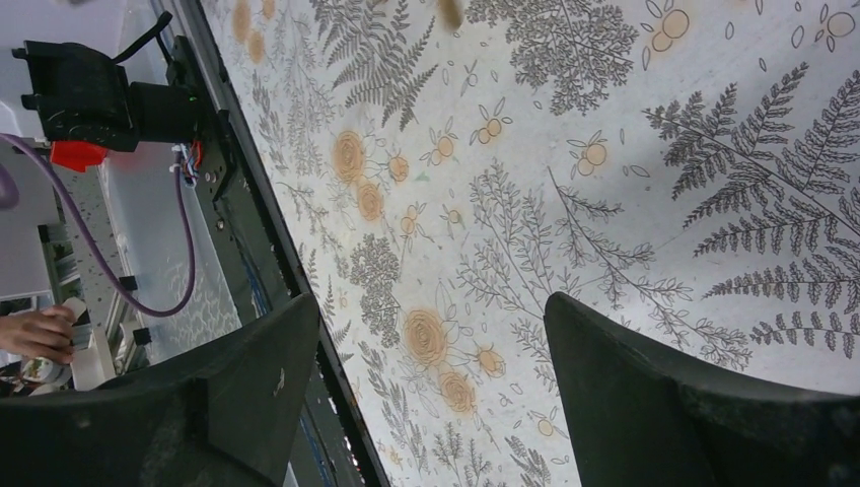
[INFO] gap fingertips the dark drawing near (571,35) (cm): 14.9
